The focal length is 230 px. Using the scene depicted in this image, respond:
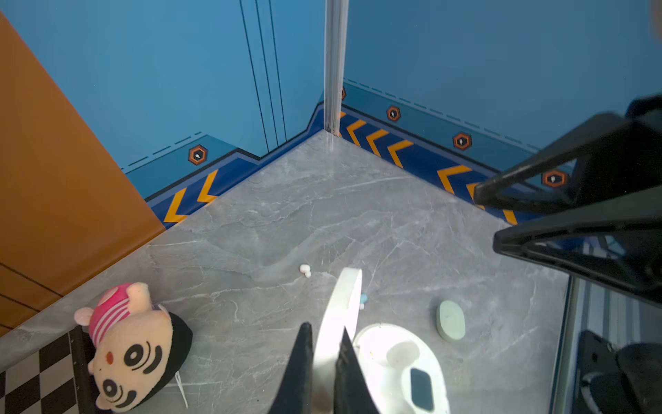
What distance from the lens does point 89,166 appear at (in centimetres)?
39.4

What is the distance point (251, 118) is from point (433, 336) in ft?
1.945

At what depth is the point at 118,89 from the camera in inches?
14.82

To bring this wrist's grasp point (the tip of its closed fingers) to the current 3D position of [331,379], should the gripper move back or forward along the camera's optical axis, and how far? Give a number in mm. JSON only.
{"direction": "back", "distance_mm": 23}

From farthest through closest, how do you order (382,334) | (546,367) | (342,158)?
(342,158) → (546,367) → (382,334)

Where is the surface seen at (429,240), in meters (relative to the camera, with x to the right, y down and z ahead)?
(0.240, 0.080, 0.520)

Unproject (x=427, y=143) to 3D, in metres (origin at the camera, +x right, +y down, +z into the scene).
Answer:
(0.294, -0.155, 0.650)

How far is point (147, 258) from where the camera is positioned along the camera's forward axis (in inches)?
19.11

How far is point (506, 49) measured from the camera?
17.70 inches

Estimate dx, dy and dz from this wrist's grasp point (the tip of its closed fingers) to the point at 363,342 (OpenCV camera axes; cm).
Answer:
(2.0, 1.2, 1.6)

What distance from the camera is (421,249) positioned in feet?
1.660

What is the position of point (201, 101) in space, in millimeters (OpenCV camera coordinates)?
(-252, -197, 485)

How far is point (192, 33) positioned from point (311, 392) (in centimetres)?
53.8

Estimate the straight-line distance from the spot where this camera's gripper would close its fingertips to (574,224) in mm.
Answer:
132

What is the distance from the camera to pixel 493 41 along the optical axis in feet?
1.495

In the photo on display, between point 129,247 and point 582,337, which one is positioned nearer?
point 582,337

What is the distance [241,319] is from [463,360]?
37.8cm

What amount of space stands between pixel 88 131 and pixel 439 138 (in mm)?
736

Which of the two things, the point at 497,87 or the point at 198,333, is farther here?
the point at 497,87

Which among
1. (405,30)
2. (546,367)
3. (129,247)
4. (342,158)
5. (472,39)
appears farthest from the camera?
(342,158)

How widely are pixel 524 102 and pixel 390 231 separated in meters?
0.365

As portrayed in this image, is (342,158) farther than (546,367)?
Yes

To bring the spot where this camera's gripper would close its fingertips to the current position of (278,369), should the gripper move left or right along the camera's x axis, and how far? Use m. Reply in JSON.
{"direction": "left", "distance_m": 0.069}

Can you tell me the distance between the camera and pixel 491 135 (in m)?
0.537

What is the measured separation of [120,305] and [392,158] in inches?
28.56

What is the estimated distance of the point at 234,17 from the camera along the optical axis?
0.458m

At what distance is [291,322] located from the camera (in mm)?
409
